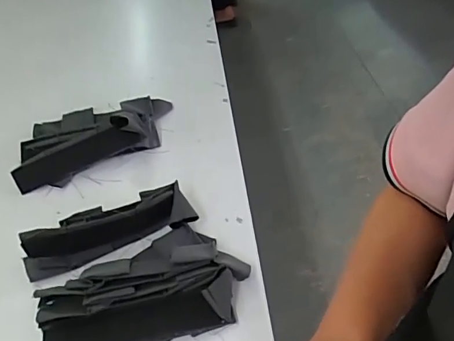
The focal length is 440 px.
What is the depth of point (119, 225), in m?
0.507
